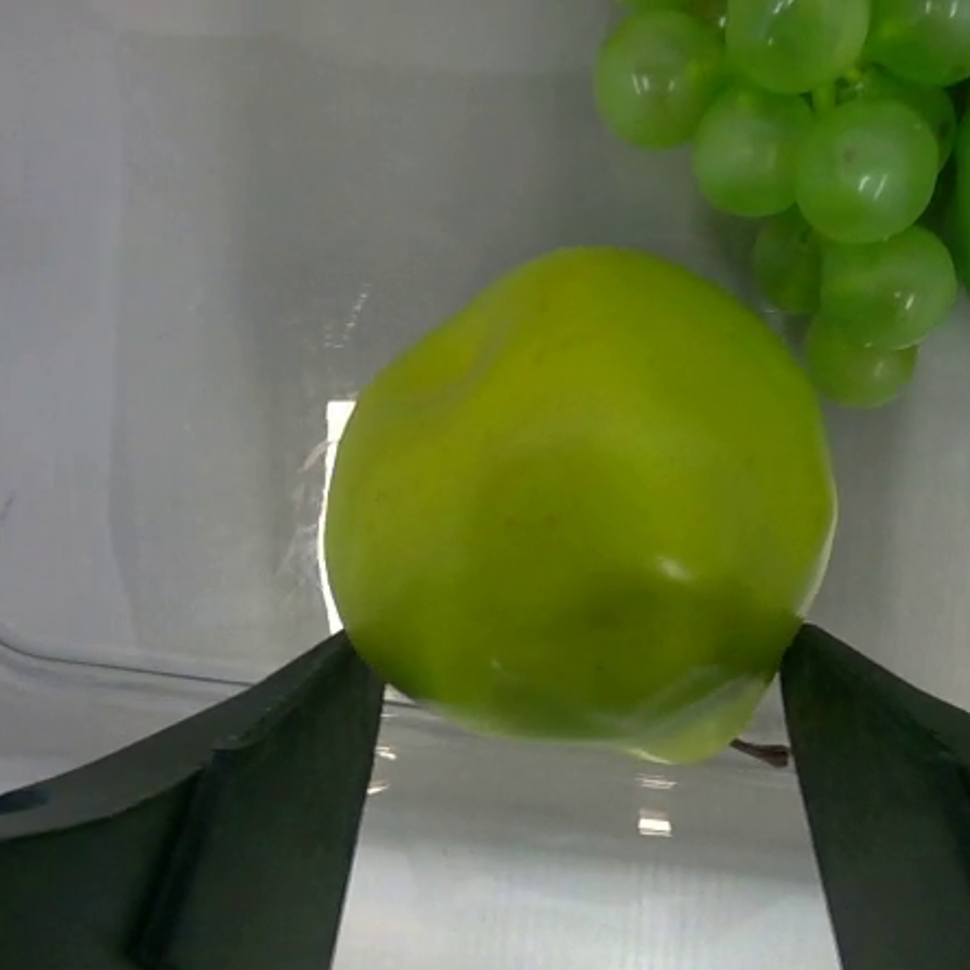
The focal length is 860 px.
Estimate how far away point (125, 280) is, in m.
0.163
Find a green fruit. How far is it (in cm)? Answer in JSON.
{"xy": [577, 529], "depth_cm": 10.5}
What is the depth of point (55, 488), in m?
0.175
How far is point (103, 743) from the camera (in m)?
0.190
